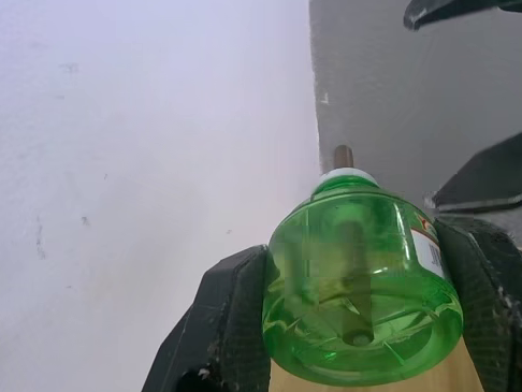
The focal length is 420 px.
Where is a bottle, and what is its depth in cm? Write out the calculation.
Pixel: (363, 310)
Endpoints: (263, 308), (440, 251)
Size in the image = sqrt((440 - 263)^2 + (308 - 251)^2) = 186 px
Physical size: about 4.0 cm
Depth = focal length * physical size / size in the image = 420 * 4.0 / 186 = 9.0 cm
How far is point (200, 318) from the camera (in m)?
0.072
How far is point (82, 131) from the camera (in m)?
0.236
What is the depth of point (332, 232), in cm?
9.3
